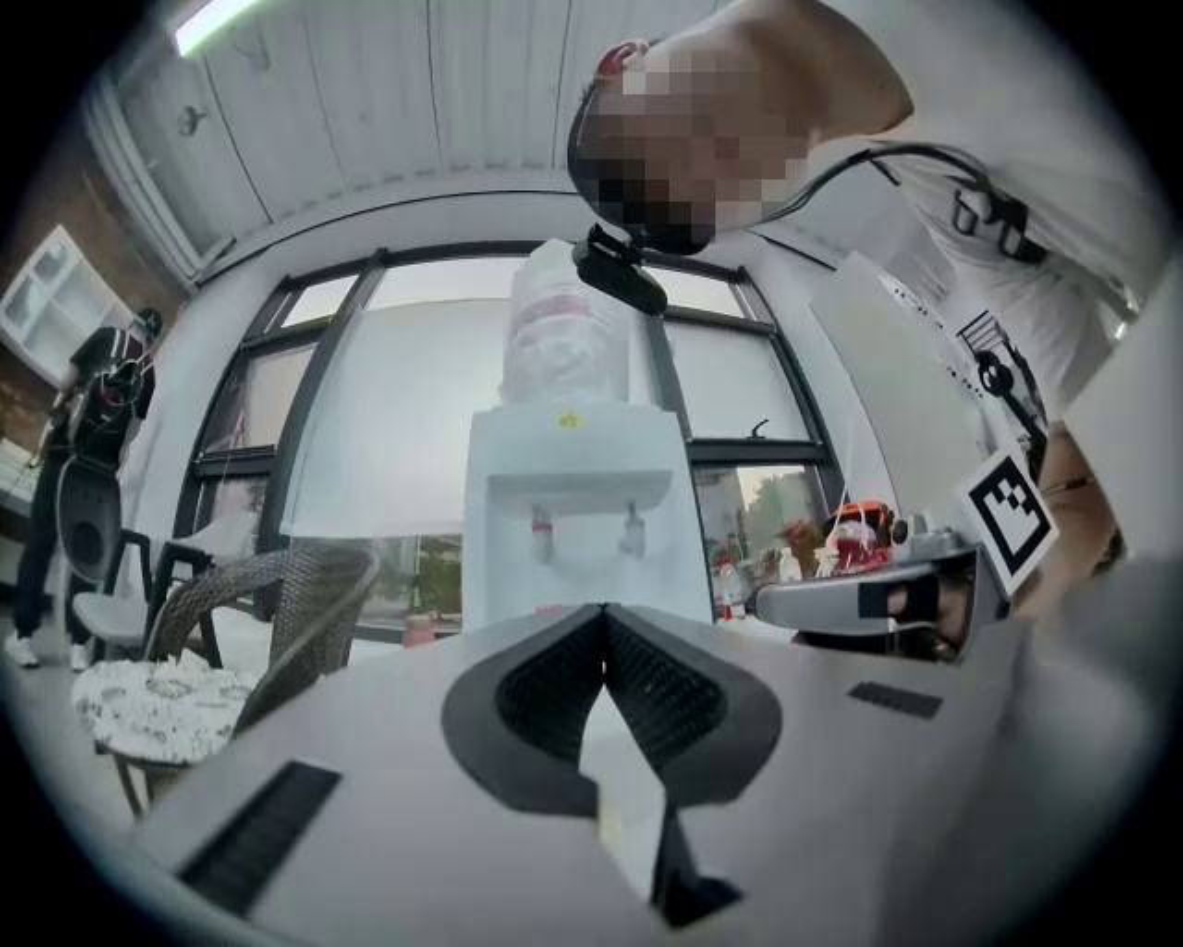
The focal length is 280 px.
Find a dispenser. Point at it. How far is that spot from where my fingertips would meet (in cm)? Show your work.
Where the fingertips would meet: pixel (615, 597), depth ≈ 11.0 cm
Dispenser: pixel (564, 509), depth ≈ 36.3 cm
Forward = object depth − fingertip depth = 36.3 − 11.0 = 25.3 cm
Right of the fingertips ≈ -4.9 cm
Down from the fingertips ≈ 0.0 cm
Total distance = √(forward² + right² + down²) = √(25.3² + (-4.9)² + 0.0²) = 25.8 cm
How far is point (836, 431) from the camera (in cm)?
118.8
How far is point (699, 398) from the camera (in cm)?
125.8
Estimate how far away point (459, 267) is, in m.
1.461
